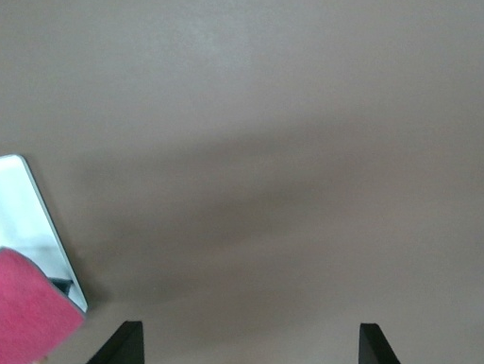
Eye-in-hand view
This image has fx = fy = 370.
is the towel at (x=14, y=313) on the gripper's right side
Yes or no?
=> No.
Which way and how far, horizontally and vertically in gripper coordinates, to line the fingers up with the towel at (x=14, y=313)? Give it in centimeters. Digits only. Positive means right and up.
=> (-27.5, -9.2)
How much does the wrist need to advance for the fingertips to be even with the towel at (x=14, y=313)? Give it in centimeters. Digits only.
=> 22.2
